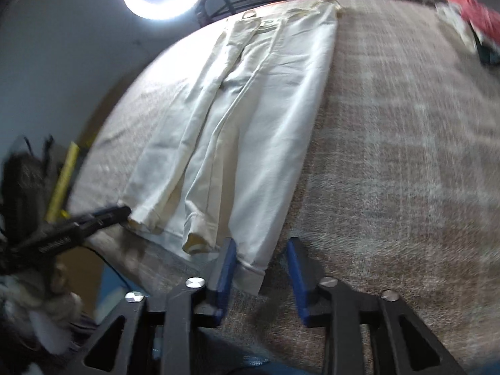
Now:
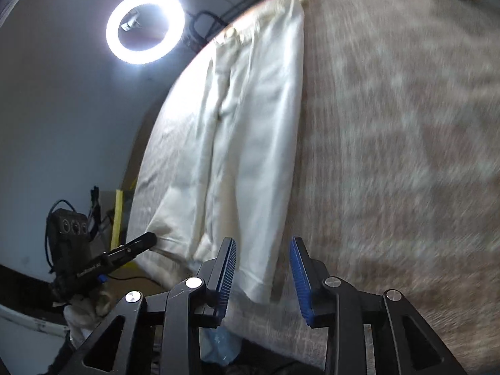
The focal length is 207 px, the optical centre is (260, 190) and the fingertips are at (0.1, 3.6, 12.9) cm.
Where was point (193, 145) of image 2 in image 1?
[181, 107]
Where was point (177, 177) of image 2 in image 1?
[152, 136]
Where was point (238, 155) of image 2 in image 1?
[243, 125]
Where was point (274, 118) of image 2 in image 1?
[291, 99]
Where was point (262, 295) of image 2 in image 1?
[250, 282]
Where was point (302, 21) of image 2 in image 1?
[336, 26]
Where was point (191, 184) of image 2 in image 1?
[172, 145]
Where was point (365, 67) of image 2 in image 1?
[393, 86]
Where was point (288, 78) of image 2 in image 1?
[313, 69]
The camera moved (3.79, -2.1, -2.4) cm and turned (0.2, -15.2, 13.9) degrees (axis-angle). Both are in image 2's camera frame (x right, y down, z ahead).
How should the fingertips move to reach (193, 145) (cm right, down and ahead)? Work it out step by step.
Match in image 1: (181, 107)
Lens distortion: too large to triangulate
Depth by eye: about 26.7 cm
Right of the camera: about -9.2 cm
Down from the camera: about -6.1 cm
From the fingertips = (right, down, depth) - fingertips = (-9.2, -6.1, 26.7) - (0.1, 3.6, 12.9) = (-9.3, -9.7, 13.8) cm
Between the fingers? no
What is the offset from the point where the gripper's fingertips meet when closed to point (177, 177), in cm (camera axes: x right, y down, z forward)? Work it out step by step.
Match in image 1: (152, 136)
Lens distortion: too large to triangulate
Depth by eye: about 27.8 cm
Right of the camera: about -11.9 cm
Down from the camera: about -1.9 cm
From the fingertips = (right, down, depth) - fingertips = (-11.9, -1.9, 27.8) - (0.1, 3.6, 12.9) = (-12.0, -5.5, 14.9) cm
Between the fingers? no
